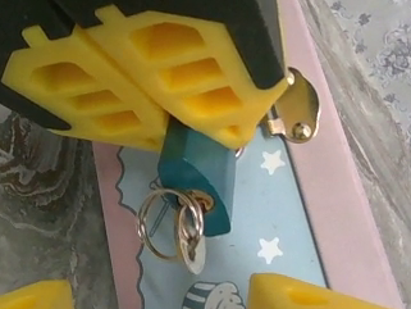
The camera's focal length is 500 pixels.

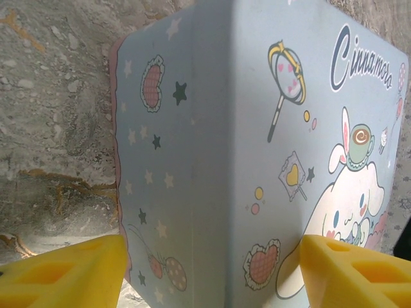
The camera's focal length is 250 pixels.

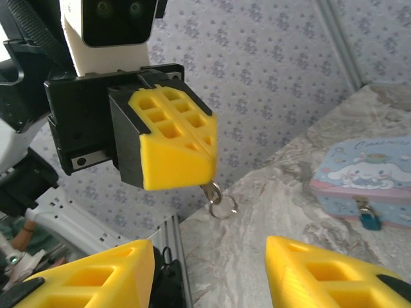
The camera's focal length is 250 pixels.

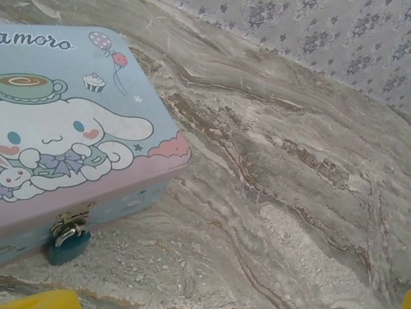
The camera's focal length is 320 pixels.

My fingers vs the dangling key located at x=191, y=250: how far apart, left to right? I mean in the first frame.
0.7 centimetres right.

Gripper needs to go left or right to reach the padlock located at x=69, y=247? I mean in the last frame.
Left.

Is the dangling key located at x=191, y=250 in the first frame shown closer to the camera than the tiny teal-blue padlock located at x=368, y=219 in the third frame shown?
Yes.

